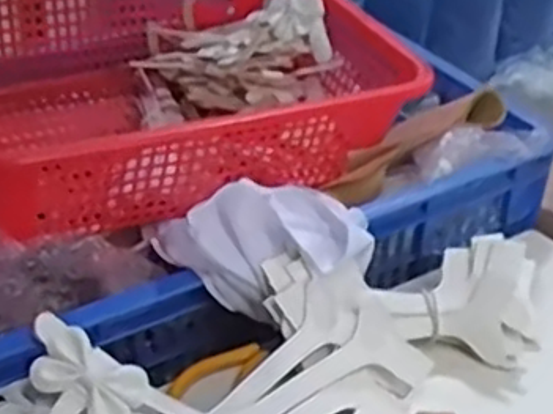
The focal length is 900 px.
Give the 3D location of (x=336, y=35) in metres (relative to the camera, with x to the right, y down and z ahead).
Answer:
(0.061, -0.174, 0.903)

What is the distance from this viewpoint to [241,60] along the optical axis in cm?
84.4

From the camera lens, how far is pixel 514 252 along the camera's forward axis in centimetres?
66.8

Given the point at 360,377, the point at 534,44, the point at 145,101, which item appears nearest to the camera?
the point at 360,377

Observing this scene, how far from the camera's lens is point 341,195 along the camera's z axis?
0.743m

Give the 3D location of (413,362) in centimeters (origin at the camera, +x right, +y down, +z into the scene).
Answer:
(9.4, 10.7, 62.6)

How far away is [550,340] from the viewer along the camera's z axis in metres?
0.667

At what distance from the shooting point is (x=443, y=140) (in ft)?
2.570

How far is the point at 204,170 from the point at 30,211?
0.455ft

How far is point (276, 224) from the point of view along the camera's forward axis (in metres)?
0.626

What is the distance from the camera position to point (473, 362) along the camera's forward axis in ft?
2.113

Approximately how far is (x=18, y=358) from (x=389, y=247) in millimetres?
314

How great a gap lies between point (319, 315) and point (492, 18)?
1.988m

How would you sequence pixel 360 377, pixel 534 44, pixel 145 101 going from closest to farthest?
pixel 360 377, pixel 145 101, pixel 534 44

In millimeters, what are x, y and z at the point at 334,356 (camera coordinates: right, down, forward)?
(39, 100, 607)

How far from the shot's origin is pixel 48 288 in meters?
0.689

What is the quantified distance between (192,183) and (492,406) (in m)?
0.281

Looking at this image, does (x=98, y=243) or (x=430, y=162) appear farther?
(x=430, y=162)

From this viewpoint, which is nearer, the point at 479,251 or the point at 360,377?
the point at 360,377

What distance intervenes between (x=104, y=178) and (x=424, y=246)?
271 mm

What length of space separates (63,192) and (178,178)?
90 mm

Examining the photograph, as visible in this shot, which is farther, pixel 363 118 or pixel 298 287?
pixel 363 118

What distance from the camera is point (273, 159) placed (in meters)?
0.758
